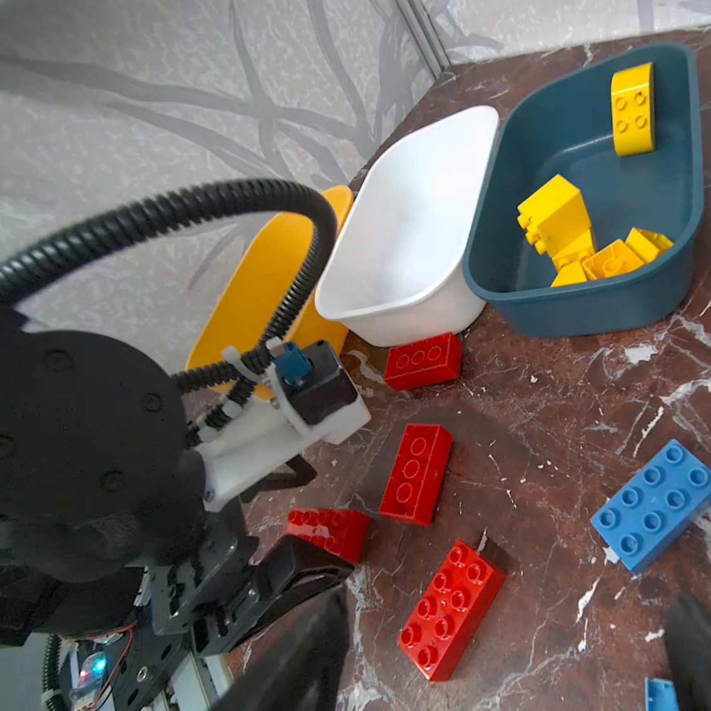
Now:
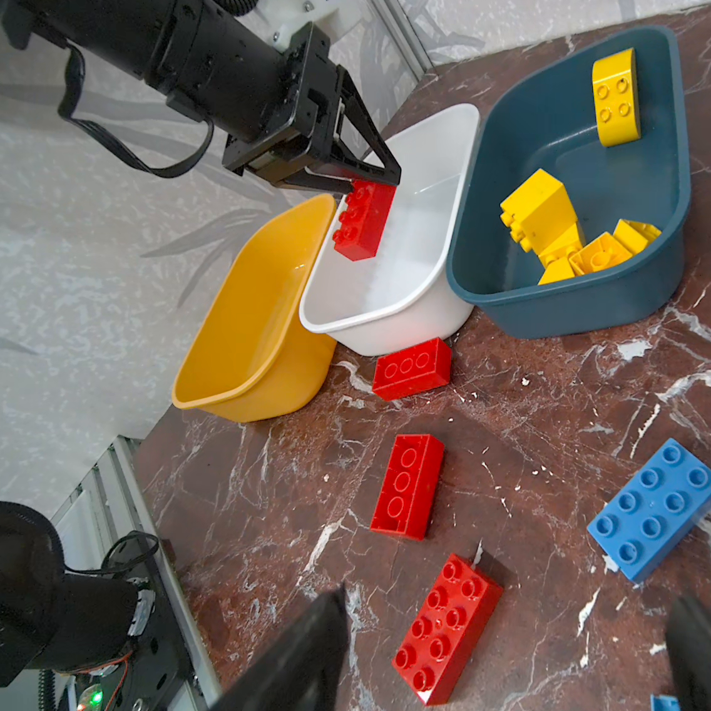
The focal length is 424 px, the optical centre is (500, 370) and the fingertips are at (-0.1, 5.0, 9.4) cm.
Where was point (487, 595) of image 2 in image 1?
[491, 580]
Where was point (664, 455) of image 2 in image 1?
[667, 455]
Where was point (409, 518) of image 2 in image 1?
[417, 504]
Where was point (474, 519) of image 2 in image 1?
[480, 508]
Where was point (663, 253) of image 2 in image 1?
[673, 263]
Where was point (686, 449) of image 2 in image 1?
[687, 450]
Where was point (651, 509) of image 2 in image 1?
[652, 504]
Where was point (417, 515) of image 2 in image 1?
[425, 501]
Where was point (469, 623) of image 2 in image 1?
[472, 605]
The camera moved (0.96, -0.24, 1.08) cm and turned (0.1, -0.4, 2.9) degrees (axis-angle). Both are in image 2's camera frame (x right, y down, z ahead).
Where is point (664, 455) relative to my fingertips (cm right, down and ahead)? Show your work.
Match in image 1: (667, 455)
Lens distortion: small, but non-square pixels can throw off triangulation
Depth ≈ 21.8 cm
Right of the camera ≈ 8.5 cm
Down from the camera ≈ 4.1 cm
From the fingertips = (right, down, depth) − fingertips = (8.5, 4.1, 21.8) − (-0.1, 5.0, 9.4) = (8.6, -0.9, 12.4) cm
Between the fingers? no
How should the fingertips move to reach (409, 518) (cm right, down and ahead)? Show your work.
Match in image 1: (417, 504)
Lens distortion: small
Without the rotation = (417, 504) rotated by (-0.1, 0.4, -2.9) degrees = (427, 509)
Disparity in x = 427 − 409 = 18 px
Pixels from centre = 427 − 500 = -73 px
Depth = (focal length × move right − pixels from centre × move ahead) ÷ disparity = (424 × 0.96 − (-73) × 1.08) ÷ 18 = (407.04 − (-78.84)) ÷ 18 = 485.88 ÷ 18 = 27.0 cm
Right of the camera ≈ -5.8 cm
Down from the camera ≈ 8.8 cm
From the fingertips = (right, down, depth) − fingertips = (-5.8, 8.8, 27.0) − (-0.1, 5.0, 9.4) = (-5.7, 3.8, 17.6) cm
Between the fingers? no
